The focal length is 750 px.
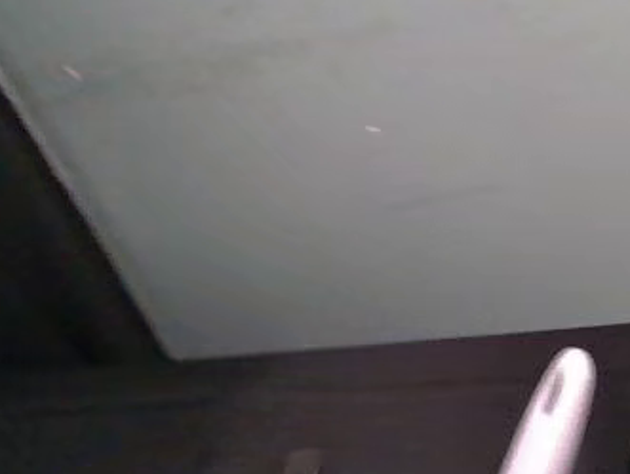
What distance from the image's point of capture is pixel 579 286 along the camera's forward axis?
0.78 m

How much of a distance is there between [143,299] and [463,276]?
1.470 feet

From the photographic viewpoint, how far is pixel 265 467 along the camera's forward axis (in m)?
0.45

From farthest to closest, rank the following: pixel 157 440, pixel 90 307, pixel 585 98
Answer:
pixel 90 307
pixel 585 98
pixel 157 440

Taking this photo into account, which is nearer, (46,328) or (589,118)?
(589,118)

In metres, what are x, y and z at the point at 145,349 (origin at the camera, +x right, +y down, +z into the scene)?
(-0.218, 0.146, 1.036)

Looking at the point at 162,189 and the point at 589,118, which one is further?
the point at 162,189

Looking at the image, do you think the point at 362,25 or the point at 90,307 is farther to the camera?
the point at 90,307

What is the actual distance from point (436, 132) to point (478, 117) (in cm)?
4.7

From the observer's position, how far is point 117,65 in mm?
851

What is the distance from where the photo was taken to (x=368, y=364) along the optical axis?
0.48m

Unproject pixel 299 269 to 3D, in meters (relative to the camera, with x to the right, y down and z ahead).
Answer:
(-0.015, 0.038, 0.912)

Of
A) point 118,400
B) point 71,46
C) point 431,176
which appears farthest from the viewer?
point 71,46

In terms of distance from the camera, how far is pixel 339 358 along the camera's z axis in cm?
50.0

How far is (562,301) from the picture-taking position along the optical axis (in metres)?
0.80

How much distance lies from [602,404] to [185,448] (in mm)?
259

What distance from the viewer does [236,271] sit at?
0.95 meters

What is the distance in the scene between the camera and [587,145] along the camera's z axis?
689 mm

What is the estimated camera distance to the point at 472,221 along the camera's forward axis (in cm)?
78.3

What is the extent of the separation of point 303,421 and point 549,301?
0.43 meters

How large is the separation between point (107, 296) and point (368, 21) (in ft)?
1.65

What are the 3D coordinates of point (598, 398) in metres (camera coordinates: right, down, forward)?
(0.147, 0.085, 0.378)

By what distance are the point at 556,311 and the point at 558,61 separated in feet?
0.95
